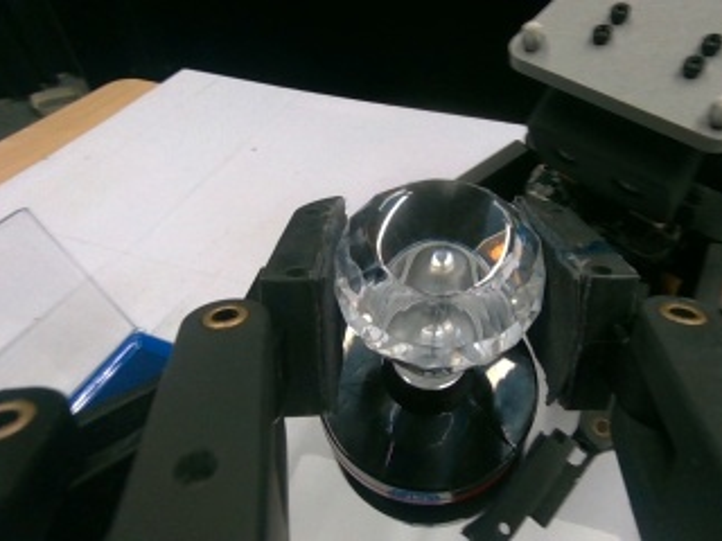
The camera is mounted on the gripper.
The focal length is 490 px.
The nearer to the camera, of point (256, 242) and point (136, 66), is point (256, 242).
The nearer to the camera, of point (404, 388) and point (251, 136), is point (404, 388).
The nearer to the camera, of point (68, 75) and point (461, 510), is point (461, 510).
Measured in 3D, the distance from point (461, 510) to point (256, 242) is 28.2 centimetres.
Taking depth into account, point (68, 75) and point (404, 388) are 246.1 centimetres apart.
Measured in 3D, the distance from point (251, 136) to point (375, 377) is 40.7 centimetres.
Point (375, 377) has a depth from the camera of 11.1 centimetres.
